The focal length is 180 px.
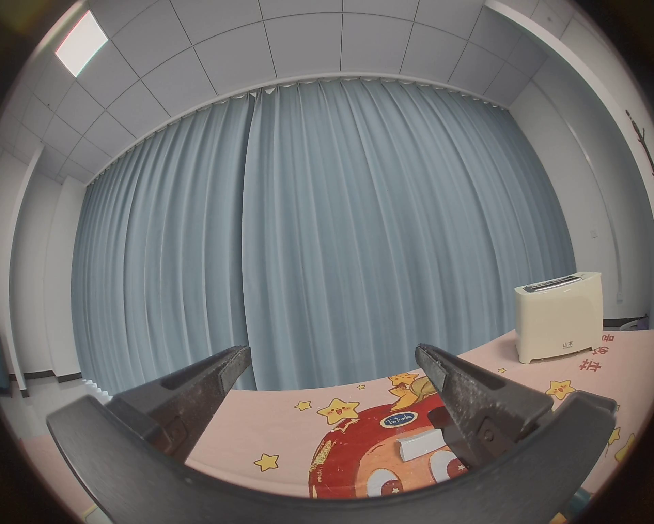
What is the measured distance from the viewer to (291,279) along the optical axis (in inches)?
36.97

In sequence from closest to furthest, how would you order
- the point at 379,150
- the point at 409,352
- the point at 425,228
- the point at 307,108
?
the point at 409,352 → the point at 425,228 → the point at 379,150 → the point at 307,108

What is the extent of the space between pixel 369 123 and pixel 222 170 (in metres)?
1.13

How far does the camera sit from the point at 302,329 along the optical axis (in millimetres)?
914

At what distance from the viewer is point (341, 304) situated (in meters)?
0.90

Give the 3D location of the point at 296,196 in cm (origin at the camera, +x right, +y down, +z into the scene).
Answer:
(-17.8, -39.0, 101.2)

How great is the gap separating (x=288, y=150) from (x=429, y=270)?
1163 mm

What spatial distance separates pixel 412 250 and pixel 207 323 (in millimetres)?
1241

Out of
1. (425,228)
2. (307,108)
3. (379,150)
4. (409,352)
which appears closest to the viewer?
(409,352)

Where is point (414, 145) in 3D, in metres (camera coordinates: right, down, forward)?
(0.632, -0.834, 1.054)

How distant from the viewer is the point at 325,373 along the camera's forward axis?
2.826ft

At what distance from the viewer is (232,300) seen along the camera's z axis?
34.95 inches

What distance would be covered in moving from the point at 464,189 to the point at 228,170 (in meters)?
1.65

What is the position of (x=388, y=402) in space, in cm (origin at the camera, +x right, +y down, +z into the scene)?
(12.3, 27.9, 28.2)

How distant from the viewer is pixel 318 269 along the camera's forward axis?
924 mm

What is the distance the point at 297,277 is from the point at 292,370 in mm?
502

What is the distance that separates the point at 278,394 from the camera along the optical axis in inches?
14.29

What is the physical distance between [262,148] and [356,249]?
3.149 ft

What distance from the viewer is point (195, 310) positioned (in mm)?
918

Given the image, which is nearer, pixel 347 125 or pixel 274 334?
pixel 274 334

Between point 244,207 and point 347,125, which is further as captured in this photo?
point 347,125

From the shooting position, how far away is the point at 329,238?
3.138 feet

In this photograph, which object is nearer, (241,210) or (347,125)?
(241,210)
